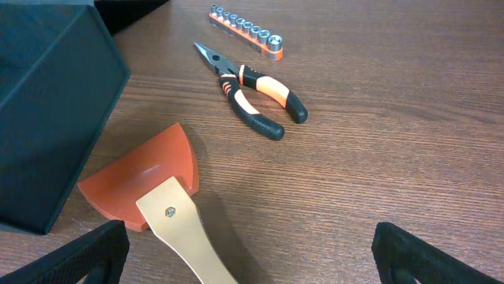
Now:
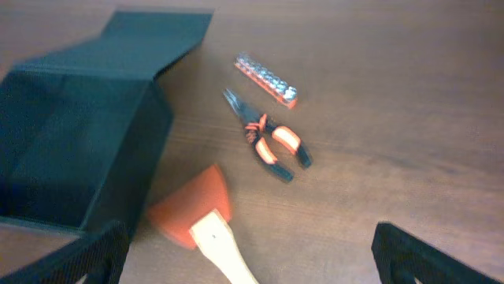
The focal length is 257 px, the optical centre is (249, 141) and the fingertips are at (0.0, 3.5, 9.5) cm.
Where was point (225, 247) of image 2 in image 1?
[186, 225]
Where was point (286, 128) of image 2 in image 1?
[272, 78]
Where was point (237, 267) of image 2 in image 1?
[204, 252]
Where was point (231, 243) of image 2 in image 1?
[196, 220]
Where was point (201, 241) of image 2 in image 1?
[153, 218]
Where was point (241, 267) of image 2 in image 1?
[210, 252]
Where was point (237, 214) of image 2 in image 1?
[208, 183]
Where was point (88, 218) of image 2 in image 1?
out of view
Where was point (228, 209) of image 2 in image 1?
[194, 175]
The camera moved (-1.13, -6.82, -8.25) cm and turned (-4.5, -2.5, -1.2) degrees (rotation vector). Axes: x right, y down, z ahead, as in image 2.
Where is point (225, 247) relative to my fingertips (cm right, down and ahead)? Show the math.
In image 1: (186, 225)
Lens distortion: small
With the camera's turn undone = (186, 225) rotated by (4.5, 2.5, 1.2) degrees = (198, 201)
Shift in y = 201 - 247 = -46 px
Pixels from centre = 201 - 141 = 60 px
Depth = (focal length * move down - pixels from centre * move ahead) / shift = (257 * (-6.82) - 60 * (-8.25)) / (-46) = (-1752.74 - (-495)) / (-46) = -1257.74 / (-46) = 27.3 cm
Right of the camera = (x - centre x) * depth / focal length = (225 - 249) * 27.3 / 257 = -2.5 cm
Down from the camera = (y - centre y) * depth / focal length = (247 - 141) * 27.3 / 257 = 11.3 cm
Offset = (right, down, depth) - fingertips = (-2.5, 11.3, 27.3) - (0.0, 3.5, 9.5) = (-2.5, 7.8, 17.8) cm
Is that point where the fingertips would close? no
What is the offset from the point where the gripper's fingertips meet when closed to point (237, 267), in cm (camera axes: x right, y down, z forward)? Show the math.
In image 1: (204, 252)
Lens distortion: small
With the camera's turn undone = (204, 252) rotated by (4.5, 2.5, 1.2) degrees = (215, 227)
Shift in y = 227 - 267 = -40 px
Pixels from centre = 227 - 141 = 86 px
Depth = (focal length * move down - pixels from centre * move ahead) / shift = (257 * (-6.82) - 86 * (-8.25)) / (-40) = (-1752.74 - (-709.5)) / (-40) = -1043.24 / (-40) = 26.1 cm
Right of the camera ~ -1.3 cm
Down from the camera ~ 12.9 cm
Offset = (right, down, depth) - fingertips = (-1.3, 12.9, 26.1) - (0.0, 3.5, 9.5) = (-1.3, 9.4, 16.6) cm
Is that point where the fingertips would close? no
